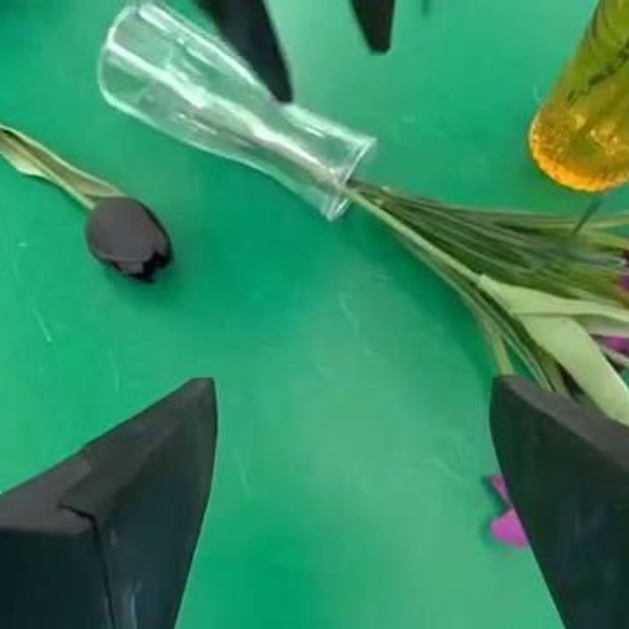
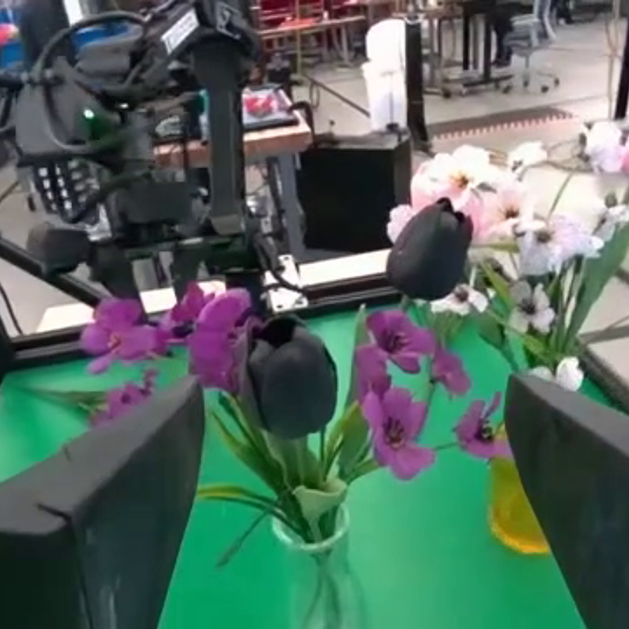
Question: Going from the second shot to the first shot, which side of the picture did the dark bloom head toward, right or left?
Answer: left

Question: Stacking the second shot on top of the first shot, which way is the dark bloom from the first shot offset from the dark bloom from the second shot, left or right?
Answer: left

